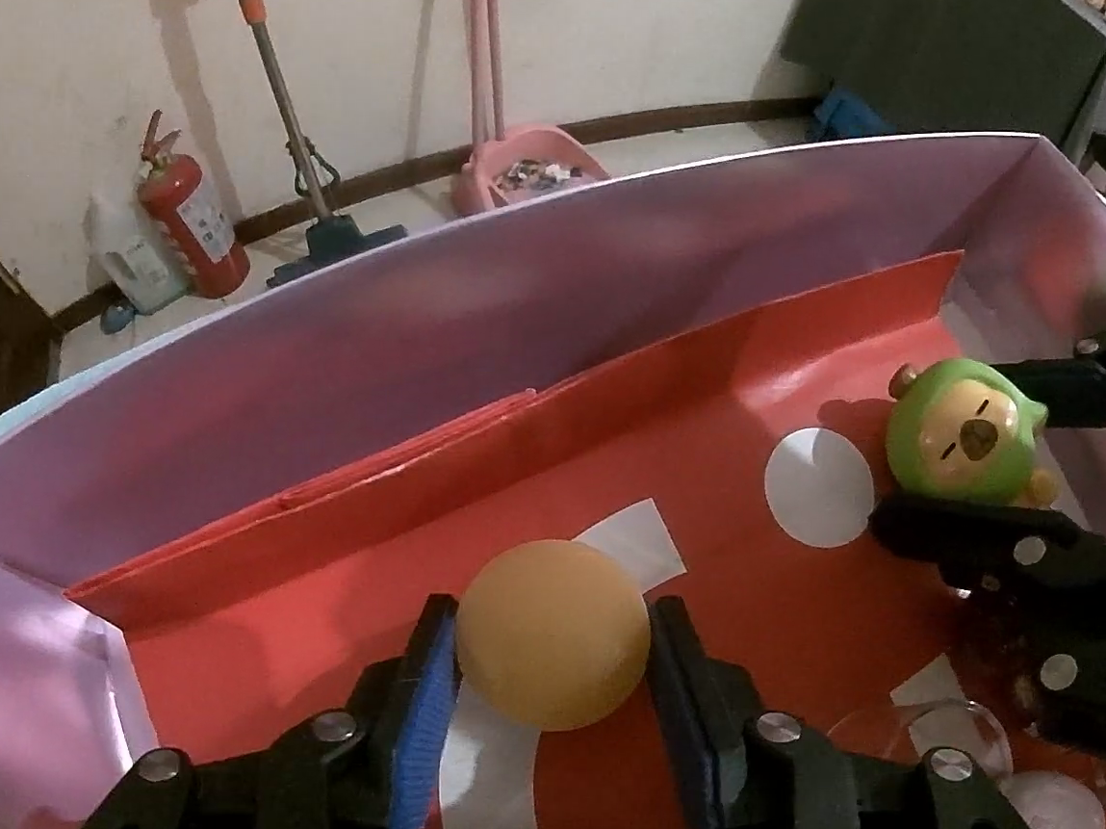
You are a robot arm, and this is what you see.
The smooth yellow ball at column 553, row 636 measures 36 millimeters across.
